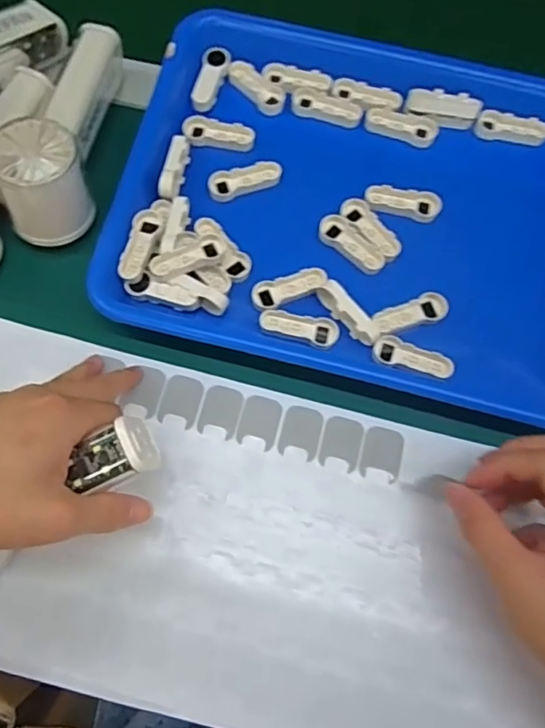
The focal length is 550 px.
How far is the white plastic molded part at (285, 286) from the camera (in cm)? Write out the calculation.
Opposite edges: (251, 300), (328, 277)
Physical size ≈ 5.3 cm
Apparent size = √((328 - 251)² + (300 - 277)²) = 80 px
Distance from the camera = focal length × physical size / apparent size = 550 × 5.3 / 80 = 36.4 cm
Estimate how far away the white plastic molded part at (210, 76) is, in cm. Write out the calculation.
Opposite edges: (220, 47), (200, 112)
Physical size ≈ 5.0 cm
Apparent size = √((220 - 200)² + (112 - 47)²) = 68 px
Distance from the camera = focal length × physical size / apparent size = 550 × 5.0 / 68 = 40.4 cm
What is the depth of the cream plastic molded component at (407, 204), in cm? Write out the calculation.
Opposite edges: (364, 198), (441, 209)
Physical size ≈ 5.4 cm
Apparent size = √((441 - 364)² + (209 - 198)²) = 78 px
Distance from the camera = focal length × physical size / apparent size = 550 × 5.4 / 78 = 38.1 cm
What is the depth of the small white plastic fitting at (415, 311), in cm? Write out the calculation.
Opposite edges: (375, 330), (447, 301)
Physical size ≈ 5.1 cm
Apparent size = √((447 - 375)² + (330 - 301)²) = 78 px
Distance from the camera = focal length × physical size / apparent size = 550 × 5.1 / 78 = 36.0 cm
